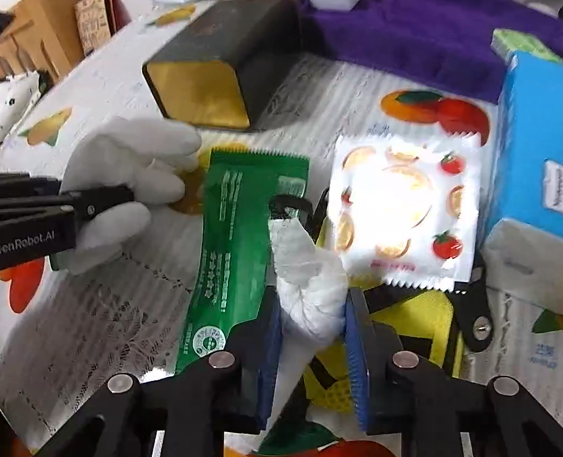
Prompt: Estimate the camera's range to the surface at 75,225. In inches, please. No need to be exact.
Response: Roughly 5 inches.

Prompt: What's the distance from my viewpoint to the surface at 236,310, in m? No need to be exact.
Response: Roughly 0.15 meters from the viewpoint.

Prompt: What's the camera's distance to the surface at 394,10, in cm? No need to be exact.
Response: It's roughly 30 centimeters from the lens.

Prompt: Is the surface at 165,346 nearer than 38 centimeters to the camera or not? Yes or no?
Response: Yes

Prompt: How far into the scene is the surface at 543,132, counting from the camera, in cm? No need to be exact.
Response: The camera is 12 centimeters from the surface at 543,132.

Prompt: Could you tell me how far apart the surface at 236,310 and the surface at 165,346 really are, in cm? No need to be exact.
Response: 4 centimeters or so.

